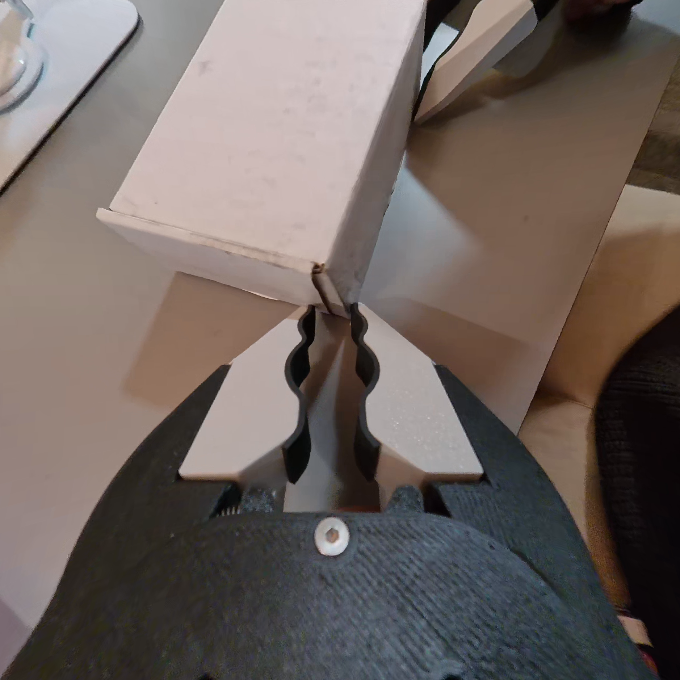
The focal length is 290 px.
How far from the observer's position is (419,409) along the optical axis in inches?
3.15

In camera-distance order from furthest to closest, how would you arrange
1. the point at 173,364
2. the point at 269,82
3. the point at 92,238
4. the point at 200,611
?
the point at 92,238 > the point at 173,364 > the point at 269,82 > the point at 200,611

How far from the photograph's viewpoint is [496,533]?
5.5cm

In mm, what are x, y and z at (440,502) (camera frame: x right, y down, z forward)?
(21, 34, 61)

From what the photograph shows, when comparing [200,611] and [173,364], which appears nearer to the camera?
[200,611]

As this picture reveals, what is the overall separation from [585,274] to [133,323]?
0.828ft

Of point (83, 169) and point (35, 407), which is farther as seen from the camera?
point (83, 169)

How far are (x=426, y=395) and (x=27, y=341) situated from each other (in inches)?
9.50

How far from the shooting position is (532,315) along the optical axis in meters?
0.148

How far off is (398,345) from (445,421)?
0.114 feet

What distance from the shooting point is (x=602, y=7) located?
0.573 ft

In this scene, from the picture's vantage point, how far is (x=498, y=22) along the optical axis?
135 millimetres

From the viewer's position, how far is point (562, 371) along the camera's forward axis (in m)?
0.222

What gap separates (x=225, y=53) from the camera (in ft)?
0.467

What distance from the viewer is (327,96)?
0.420ft

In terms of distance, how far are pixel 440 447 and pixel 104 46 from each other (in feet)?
1.258

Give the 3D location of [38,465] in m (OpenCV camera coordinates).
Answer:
(-0.167, 0.070, 0.160)

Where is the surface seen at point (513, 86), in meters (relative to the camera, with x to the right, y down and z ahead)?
(0.109, -0.159, 0.183)

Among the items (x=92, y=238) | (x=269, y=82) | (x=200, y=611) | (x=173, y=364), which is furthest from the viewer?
(x=92, y=238)

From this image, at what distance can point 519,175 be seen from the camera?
16.8 centimetres

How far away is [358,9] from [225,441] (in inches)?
7.77

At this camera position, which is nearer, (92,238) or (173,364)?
(173,364)

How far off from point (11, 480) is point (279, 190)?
0.214 m
